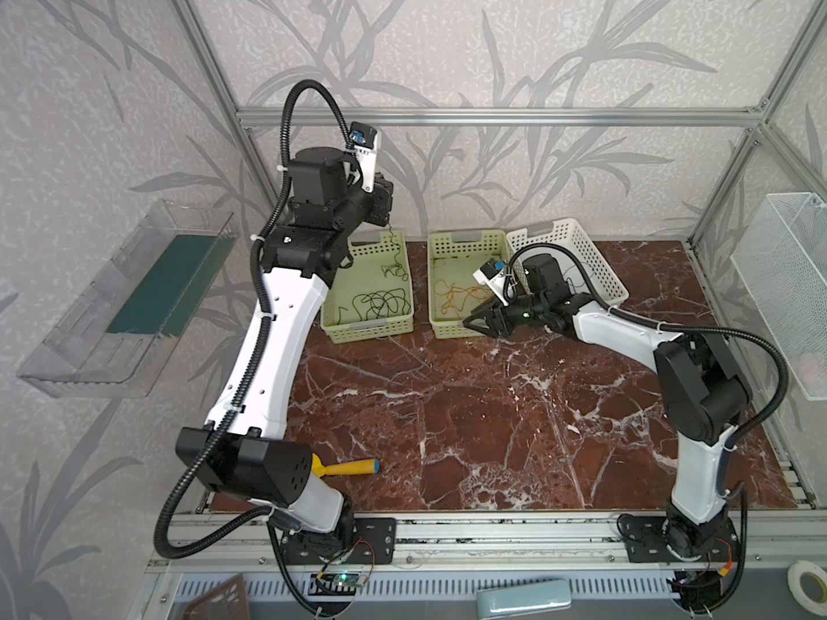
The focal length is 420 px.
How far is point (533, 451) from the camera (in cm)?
86.0
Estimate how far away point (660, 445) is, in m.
0.867
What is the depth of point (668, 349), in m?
0.528
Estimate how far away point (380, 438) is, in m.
0.871
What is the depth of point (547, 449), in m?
0.860
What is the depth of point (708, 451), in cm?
54.8
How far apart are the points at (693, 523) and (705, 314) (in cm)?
58.0
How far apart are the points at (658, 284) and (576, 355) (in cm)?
33.4
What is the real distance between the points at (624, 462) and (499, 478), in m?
0.251
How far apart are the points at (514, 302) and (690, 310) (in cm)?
54.3
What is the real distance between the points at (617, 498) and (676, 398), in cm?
38.4
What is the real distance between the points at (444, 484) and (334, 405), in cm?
29.4
